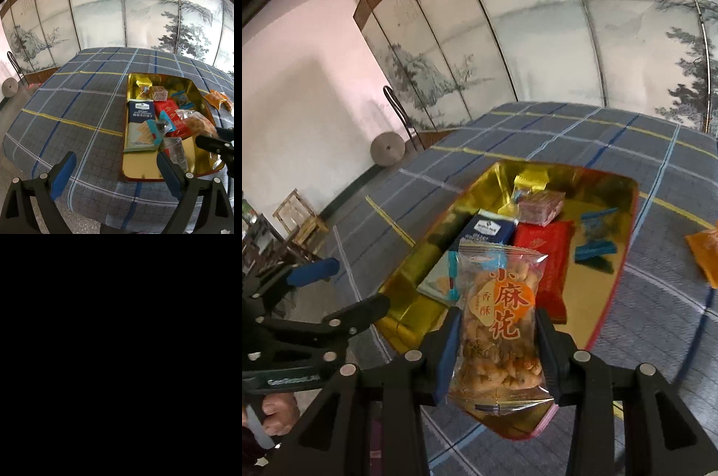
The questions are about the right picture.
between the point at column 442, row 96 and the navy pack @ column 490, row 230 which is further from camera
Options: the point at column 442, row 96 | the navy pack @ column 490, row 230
the point at column 442, row 96
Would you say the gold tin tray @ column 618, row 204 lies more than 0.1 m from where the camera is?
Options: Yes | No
Yes
